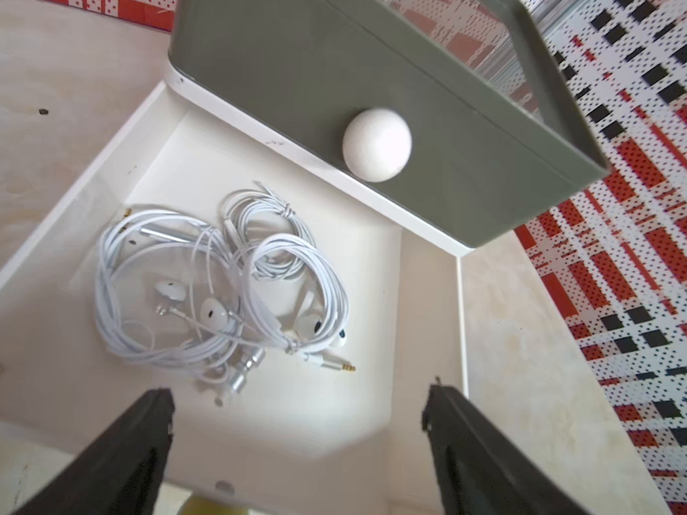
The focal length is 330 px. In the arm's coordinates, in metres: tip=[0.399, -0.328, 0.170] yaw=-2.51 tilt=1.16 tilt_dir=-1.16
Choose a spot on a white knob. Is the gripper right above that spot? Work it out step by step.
White knob: at (378, 138)
Spot straight below the gripper: (221, 432)
Error right in the picture ≈ 0.021 m
Error up in the picture ≈ 0.086 m
Picture right, in the arm's axes = (cos(yaw), sin(yaw)) = (cos(-2.51), sin(-2.51)) = (-0.807, -0.590)
Picture up, in the arm's axes = (-sin(yaw), cos(yaw)) = (0.590, -0.807)
Move = error right × picture right + error up × picture up = 0.021 × (-0.807, -0.590) + 0.086 × (0.590, -0.807) = (0.034, -0.082) m
New position = tip + move = (0.399, -0.328) + (0.034, -0.082) = (0.433, -0.410) m
Length of the move = √(0.034² + (-0.082)²) = 0.089 m
Lined up (within 0.02 m)? 0.089 ≥ 0.02, so no
